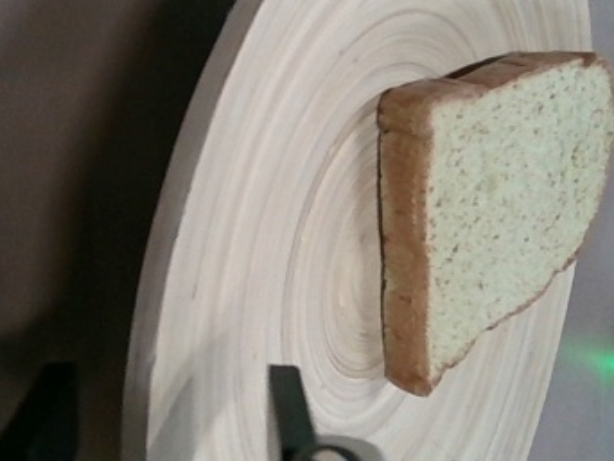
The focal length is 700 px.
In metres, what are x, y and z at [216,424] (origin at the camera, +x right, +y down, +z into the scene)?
(-0.022, 0.046, 0.169)

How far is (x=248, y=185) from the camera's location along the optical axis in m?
0.154

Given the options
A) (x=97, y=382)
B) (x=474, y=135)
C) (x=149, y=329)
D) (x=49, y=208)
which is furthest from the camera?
(x=474, y=135)

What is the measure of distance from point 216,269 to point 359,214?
0.322 ft

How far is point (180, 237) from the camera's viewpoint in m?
0.129

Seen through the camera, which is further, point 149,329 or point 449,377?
point 449,377

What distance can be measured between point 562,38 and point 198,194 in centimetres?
25.5

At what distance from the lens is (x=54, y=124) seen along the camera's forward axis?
0.481 feet

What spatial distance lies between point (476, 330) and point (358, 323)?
0.198ft

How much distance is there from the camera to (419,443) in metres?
0.304

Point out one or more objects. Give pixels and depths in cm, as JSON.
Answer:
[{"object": "plate", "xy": [352, 86], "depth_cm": 21.4}, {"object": "bread", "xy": [503, 212], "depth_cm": 28.0}]

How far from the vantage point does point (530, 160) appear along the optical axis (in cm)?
28.6

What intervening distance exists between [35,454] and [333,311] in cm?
12.6

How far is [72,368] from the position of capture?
0.155 metres

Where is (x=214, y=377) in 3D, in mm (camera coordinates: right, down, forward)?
(-22, 34, 163)

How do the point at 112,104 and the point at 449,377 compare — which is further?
the point at 449,377

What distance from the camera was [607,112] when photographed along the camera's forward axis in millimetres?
334

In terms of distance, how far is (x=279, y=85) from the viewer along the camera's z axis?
6.16 inches
